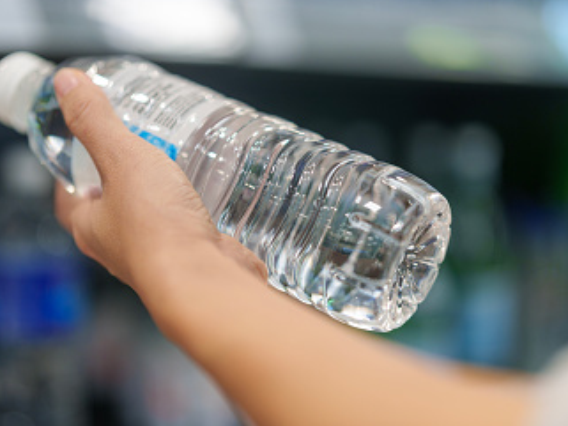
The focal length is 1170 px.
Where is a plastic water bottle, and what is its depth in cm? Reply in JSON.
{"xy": [255, 184], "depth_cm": 48.5}
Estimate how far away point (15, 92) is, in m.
0.46
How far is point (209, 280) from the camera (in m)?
0.37
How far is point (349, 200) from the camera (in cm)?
46.3
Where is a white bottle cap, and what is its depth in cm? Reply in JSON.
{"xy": [15, 87], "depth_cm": 46.0}
